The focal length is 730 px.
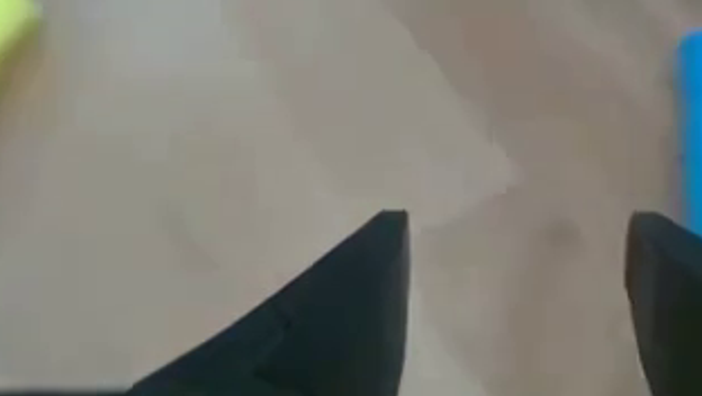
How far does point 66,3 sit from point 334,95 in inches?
3.68

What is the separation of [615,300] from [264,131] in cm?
10.9

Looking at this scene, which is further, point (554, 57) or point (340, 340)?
point (554, 57)

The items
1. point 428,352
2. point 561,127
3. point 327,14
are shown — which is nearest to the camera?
point 428,352

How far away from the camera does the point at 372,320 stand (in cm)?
8.1

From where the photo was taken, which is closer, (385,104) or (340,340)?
(340,340)

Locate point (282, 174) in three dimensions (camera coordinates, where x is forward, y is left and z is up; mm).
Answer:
(212, 18, 7)

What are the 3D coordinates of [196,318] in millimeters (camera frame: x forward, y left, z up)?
(191, 37, -29)

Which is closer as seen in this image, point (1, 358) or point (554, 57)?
point (1, 358)

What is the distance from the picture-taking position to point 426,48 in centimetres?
23.5

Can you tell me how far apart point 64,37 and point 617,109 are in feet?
0.570

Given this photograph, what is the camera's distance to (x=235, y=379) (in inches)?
2.58

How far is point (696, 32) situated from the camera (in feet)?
0.743

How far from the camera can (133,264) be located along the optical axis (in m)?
0.199

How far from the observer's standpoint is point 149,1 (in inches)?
9.69

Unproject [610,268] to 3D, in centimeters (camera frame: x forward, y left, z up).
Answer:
(19.5, -7.1, -1.9)

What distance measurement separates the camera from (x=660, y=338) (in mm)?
91

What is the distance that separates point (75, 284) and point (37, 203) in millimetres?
28

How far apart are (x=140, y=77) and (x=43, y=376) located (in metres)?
0.089

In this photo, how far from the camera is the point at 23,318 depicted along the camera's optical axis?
7.57 inches

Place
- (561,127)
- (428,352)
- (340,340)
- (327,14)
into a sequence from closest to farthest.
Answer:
(340,340) < (428,352) < (561,127) < (327,14)

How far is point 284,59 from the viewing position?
0.233 meters

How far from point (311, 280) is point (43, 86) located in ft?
0.564
